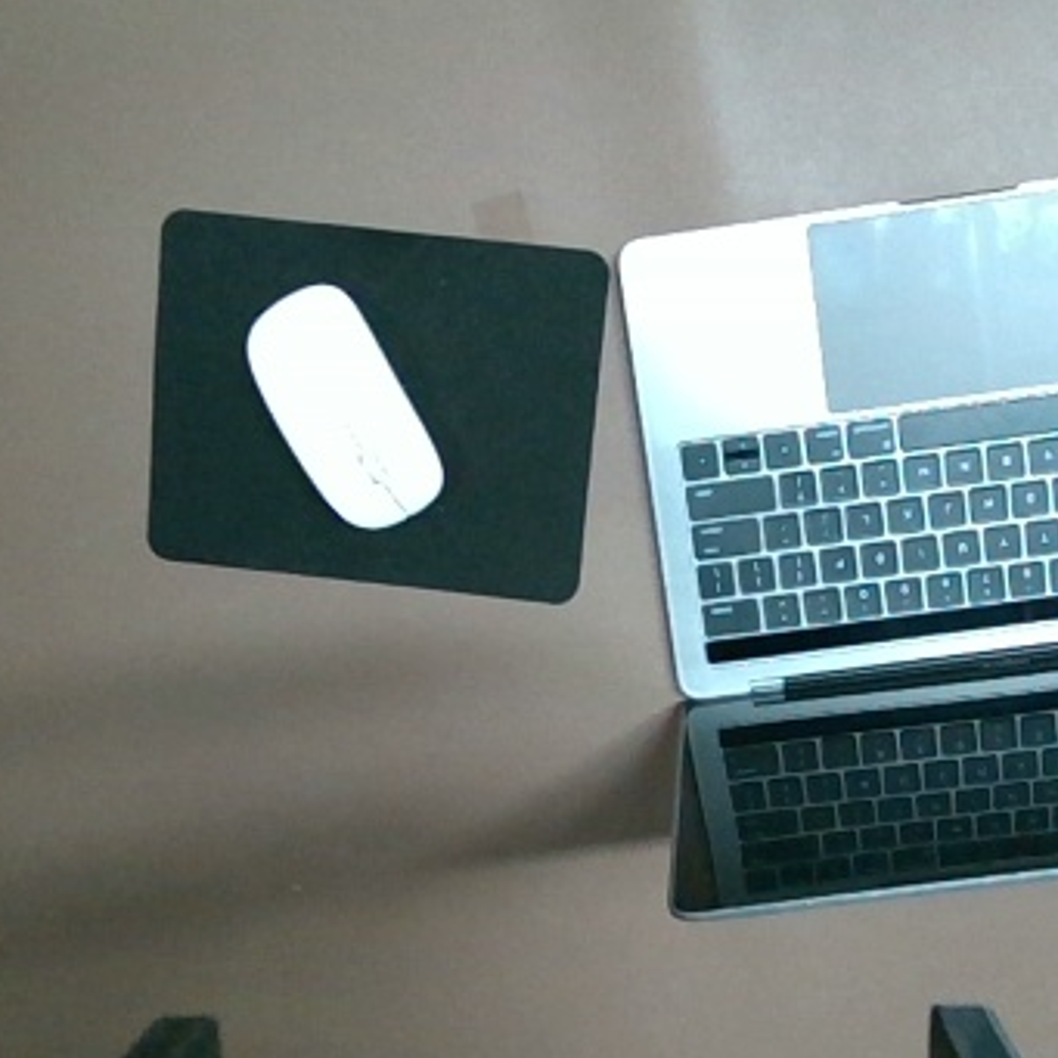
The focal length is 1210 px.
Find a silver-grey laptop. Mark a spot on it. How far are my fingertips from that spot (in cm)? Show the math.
Where the fingertips would meet: pixel (582, 1039), depth ~ 16.4 cm
Silver-grey laptop: pixel (975, 429), depth ~ 54.3 cm
Forward = object depth - fingertip depth = 54.3 - 16.4 = 37.9 cm
Right of the fingertips ~ 15.4 cm
Down from the fingertips ~ -13.2 cm
Total distance = sqrt(forward**2 + right**2 + down**2) = sqrt(37.9**2 + 15.4**2 + (-13.2)**2) = 43.0 cm
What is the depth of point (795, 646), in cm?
56.1
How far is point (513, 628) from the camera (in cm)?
57.0
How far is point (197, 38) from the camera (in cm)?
53.5
